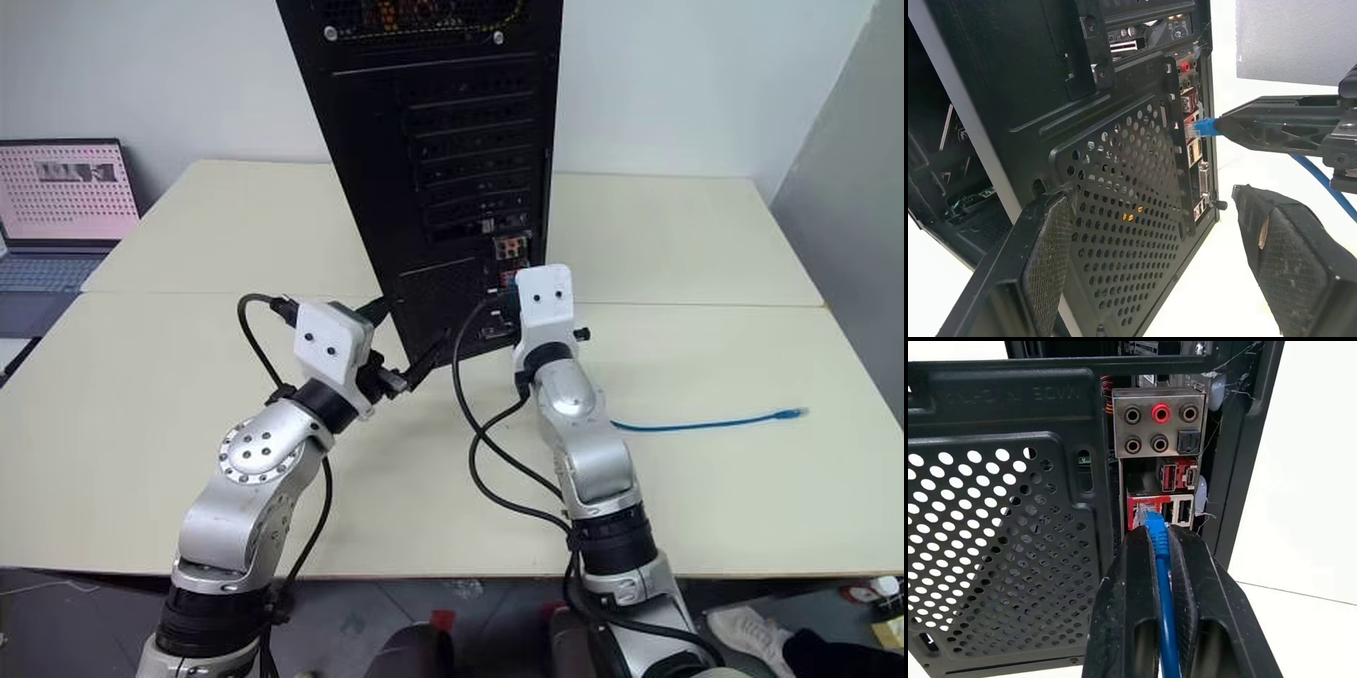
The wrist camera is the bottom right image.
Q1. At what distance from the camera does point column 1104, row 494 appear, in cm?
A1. 13.0

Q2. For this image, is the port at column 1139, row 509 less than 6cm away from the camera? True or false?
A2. false

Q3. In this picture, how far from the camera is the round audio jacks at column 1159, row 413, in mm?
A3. 120

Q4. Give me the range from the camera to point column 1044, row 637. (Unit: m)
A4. 0.183

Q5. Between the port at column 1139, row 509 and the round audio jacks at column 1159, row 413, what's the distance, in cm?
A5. 4.4

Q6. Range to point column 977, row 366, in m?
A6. 0.098

